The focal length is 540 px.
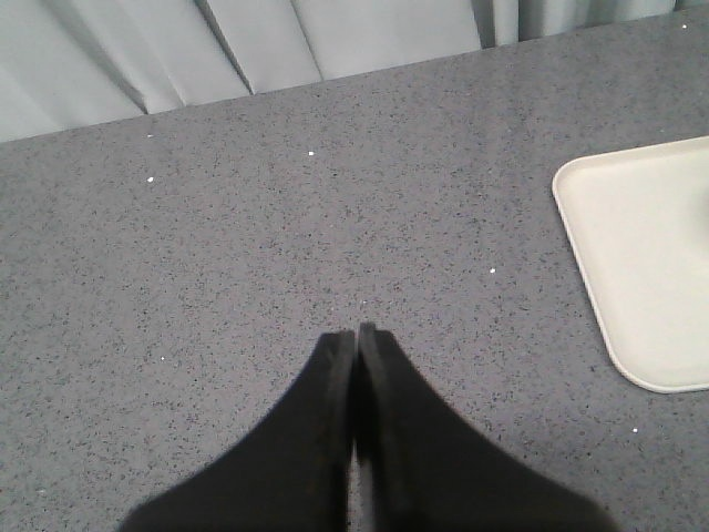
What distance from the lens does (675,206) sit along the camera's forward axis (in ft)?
1.505

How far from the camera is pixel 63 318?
1.734ft

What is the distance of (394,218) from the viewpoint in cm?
51.5

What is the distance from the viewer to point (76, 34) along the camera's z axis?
60.1cm

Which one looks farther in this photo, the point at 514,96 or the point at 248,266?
the point at 514,96

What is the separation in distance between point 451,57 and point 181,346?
434mm

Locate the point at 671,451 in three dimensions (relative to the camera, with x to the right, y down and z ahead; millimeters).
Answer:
(206, 137, 357)

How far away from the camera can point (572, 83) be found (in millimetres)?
570

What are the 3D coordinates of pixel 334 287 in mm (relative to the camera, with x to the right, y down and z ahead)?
(-19, 41, 485)

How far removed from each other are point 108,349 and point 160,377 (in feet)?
0.217

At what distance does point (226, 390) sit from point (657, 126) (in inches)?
17.97

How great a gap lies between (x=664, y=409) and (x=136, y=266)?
0.471 metres

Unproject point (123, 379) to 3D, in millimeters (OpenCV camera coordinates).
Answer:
(-201, 120, 474)

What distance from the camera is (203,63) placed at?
2.066ft

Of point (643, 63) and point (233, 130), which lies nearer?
point (643, 63)

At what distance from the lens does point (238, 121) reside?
2.119 ft

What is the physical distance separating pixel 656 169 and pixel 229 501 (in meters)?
0.515

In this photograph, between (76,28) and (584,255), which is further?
(76,28)

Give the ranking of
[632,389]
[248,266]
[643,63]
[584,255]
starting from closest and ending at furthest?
[632,389], [584,255], [248,266], [643,63]

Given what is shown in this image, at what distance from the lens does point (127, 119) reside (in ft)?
2.268

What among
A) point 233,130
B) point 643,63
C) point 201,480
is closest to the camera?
point 201,480

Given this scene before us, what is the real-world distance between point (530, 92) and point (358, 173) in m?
0.201

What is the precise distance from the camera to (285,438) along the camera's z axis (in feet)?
0.249
